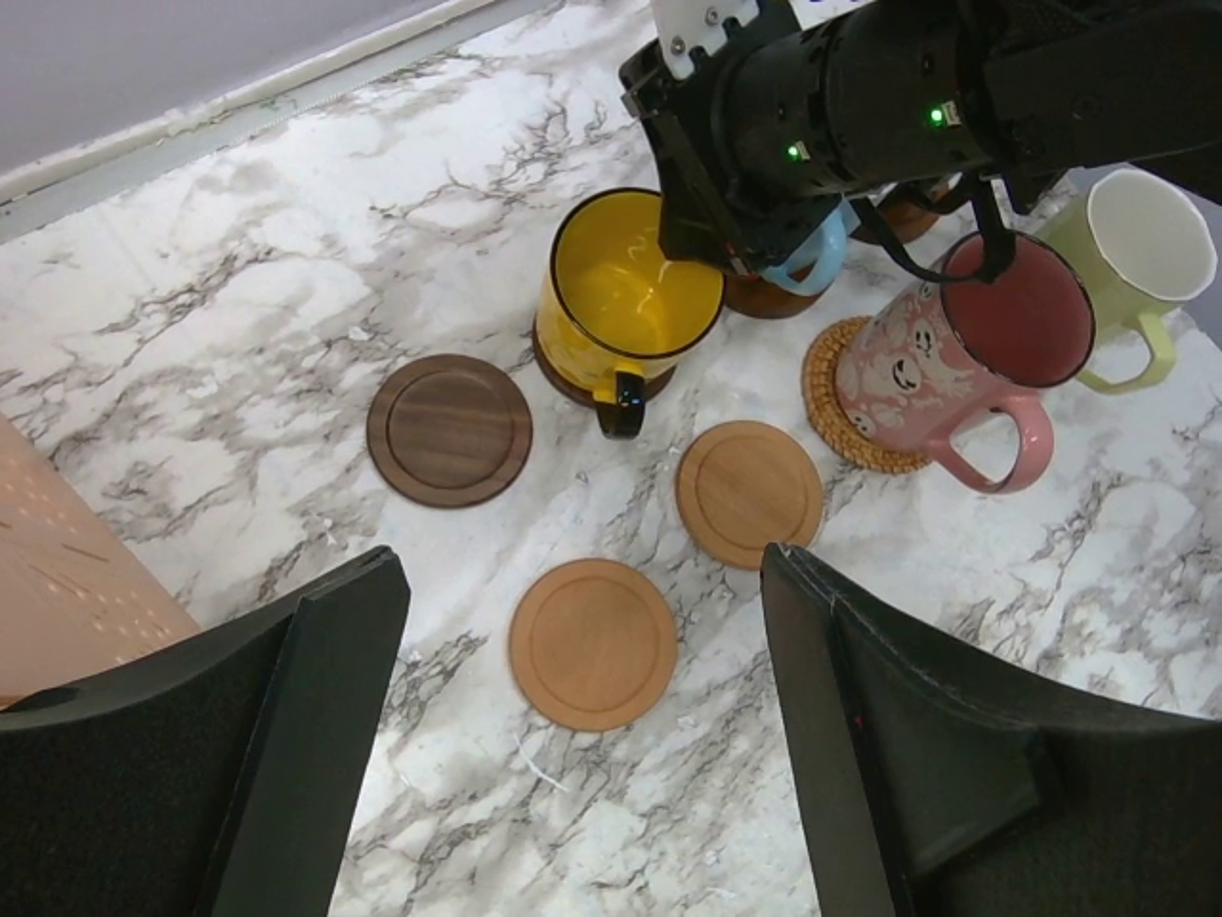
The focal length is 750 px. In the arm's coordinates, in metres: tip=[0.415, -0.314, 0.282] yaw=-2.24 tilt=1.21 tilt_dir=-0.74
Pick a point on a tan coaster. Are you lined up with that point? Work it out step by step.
Tan coaster: at (592, 631)
Spot straight below the gripper: (505, 664)
Offset right in the image ≈ 0.045 m
Offset up in the image ≈ 0.018 m
Image right, in the arm's axes = (cos(yaw), sin(yaw)) = (cos(-2.24), sin(-2.24)) = (-0.620, -0.784)
Image up, in the arm's axes = (-sin(yaw), cos(yaw)) = (0.784, -0.620)
Move = offset right · image right + offset up · image up = 0.045 · (-0.620, -0.784) + 0.018 · (0.784, -0.620) = (-0.014, -0.046) m
Target = tip + move = (0.415, -0.314) + (-0.014, -0.046) = (0.401, -0.360) m
Distance to move = √((-0.014)² + (-0.046)²) = 0.048 m
Lined up (within 0.02 m)? 0.048 ≥ 0.02, so no
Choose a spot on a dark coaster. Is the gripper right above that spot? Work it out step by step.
Dark coaster: at (447, 430)
Spot straight below the gripper: (505, 664)
Offset right in the image ≈ -0.037 m
Offset up in the image ≈ 0.125 m
Image right, in the arm's axes = (cos(yaw), sin(yaw)) = (cos(-2.24), sin(-2.24)) = (-0.620, -0.784)
Image up, in the arm's axes = (-sin(yaw), cos(yaw)) = (0.784, -0.620)
Move = offset right · image right + offset up · image up = -0.037 · (-0.620, -0.784) + 0.125 · (0.784, -0.620) = (0.121, -0.048) m
Target = tip + move = (0.415, -0.314) + (0.121, -0.048) = (0.536, -0.362) m
Distance to move = √(0.121² + (-0.048)²) = 0.130 m
Lined up (within 0.02 m)? 0.130 ≥ 0.02, so no
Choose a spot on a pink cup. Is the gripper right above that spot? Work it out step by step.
Pink cup: at (951, 354)
Spot straight below the gripper: (505, 664)
Offset right in the image ≈ 0.202 m
Offset up in the image ≈ 0.138 m
Image right, in the arm's axes = (cos(yaw), sin(yaw)) = (cos(-2.24), sin(-2.24)) = (-0.620, -0.784)
Image up, in the arm's axes = (-sin(yaw), cos(yaw)) = (0.784, -0.620)
Move = offset right · image right + offset up · image up = 0.202 · (-0.620, -0.784) + 0.138 · (0.784, -0.620) = (-0.017, -0.244) m
Target = tip + move = (0.415, -0.314) + (-0.017, -0.244) = (0.398, -0.558) m
Distance to move = √((-0.017)² + (-0.244)²) = 0.245 m
Lined up (within 0.02 m)? 0.245 ≥ 0.02, so no
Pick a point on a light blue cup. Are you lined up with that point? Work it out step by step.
Light blue cup: at (821, 253)
Spot straight below the gripper: (505, 664)
Offset right in the image ≈ 0.144 m
Offset up in the image ≈ 0.195 m
Image right, in the arm's axes = (cos(yaw), sin(yaw)) = (cos(-2.24), sin(-2.24)) = (-0.620, -0.784)
Image up, in the arm's axes = (-sin(yaw), cos(yaw)) = (0.784, -0.620)
Move = offset right · image right + offset up · image up = 0.144 · (-0.620, -0.784) + 0.195 · (0.784, -0.620) = (0.064, -0.234) m
Target = tip + move = (0.415, -0.314) + (0.064, -0.234) = (0.479, -0.548) m
Distance to move = √(0.064² + (-0.234)²) = 0.243 m
Lined up (within 0.02 m)? 0.243 ≥ 0.02, so no
